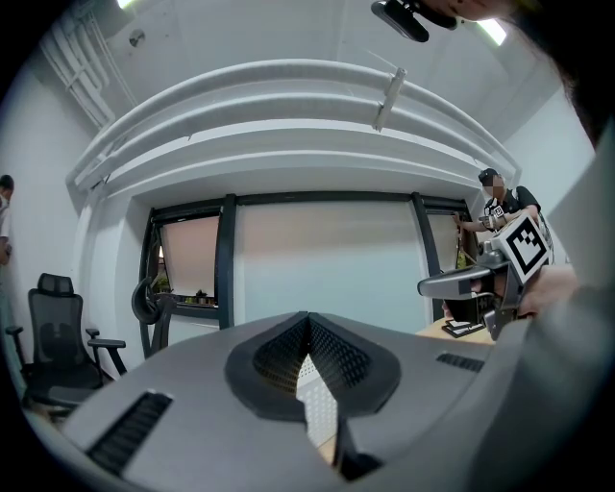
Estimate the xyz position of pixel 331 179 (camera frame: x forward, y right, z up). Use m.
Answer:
(1.013, 0.174, 0.482)

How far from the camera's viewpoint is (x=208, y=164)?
0.851 m

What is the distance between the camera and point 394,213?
1211 millimetres

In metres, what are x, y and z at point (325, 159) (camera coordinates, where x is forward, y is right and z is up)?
(0.896, 0.120, 0.577)

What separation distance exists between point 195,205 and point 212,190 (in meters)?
0.261

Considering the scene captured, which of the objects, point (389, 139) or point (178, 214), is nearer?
point (389, 139)

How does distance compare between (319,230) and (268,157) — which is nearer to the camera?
(268,157)

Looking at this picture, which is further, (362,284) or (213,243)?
(213,243)

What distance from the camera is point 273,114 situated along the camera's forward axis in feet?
2.186

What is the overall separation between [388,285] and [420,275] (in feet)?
1.181

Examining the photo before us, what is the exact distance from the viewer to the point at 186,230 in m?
1.132

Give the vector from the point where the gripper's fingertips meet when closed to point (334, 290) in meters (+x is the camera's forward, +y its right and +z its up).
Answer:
(0.915, 0.193, -0.288)

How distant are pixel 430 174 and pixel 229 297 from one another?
1863 mm

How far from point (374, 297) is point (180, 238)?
70.93 inches

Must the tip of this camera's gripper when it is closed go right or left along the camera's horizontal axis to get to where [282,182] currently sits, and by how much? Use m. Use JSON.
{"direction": "left", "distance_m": 0.194}

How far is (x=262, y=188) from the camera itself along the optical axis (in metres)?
1.061

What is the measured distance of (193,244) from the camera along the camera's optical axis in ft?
3.739

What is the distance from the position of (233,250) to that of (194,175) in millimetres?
629

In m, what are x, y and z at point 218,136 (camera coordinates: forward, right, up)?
(0.763, -0.605, 0.732)

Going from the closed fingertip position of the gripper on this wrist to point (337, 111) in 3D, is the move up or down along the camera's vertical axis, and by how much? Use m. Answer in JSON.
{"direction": "up", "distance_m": 0.841}

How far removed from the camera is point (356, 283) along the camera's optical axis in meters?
1.044

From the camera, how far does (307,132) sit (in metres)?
0.834

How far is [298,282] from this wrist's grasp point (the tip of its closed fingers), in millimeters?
947

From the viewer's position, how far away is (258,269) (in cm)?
103.3

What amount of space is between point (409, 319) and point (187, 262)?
6.736ft
